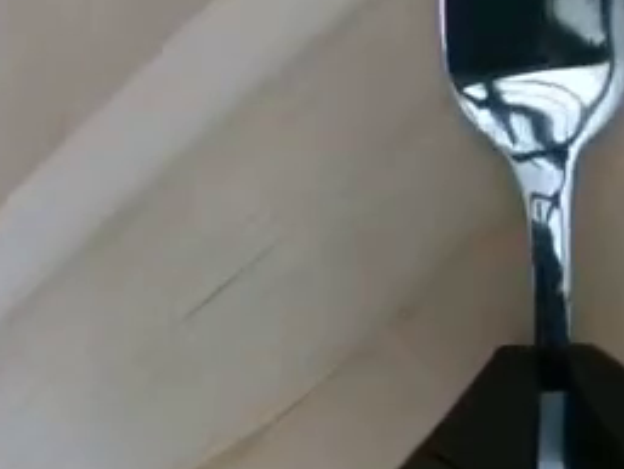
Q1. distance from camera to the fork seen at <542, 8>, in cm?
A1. 9.0 centimeters

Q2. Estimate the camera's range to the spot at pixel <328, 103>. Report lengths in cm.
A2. 9.9 centimeters

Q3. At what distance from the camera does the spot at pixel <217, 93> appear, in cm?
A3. 10.1 centimeters

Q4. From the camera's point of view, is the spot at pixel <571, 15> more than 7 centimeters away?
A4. yes

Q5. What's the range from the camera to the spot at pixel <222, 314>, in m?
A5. 0.105 meters

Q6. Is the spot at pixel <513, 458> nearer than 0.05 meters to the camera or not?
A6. no

